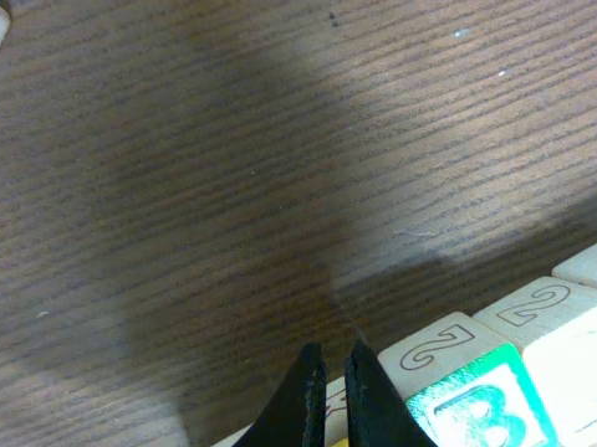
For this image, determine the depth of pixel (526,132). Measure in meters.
0.118
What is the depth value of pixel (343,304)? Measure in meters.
0.119
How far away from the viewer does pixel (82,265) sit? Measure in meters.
0.117
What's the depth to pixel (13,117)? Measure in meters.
0.115
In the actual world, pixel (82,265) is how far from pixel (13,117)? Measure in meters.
0.044
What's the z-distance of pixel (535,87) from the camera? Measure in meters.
0.117
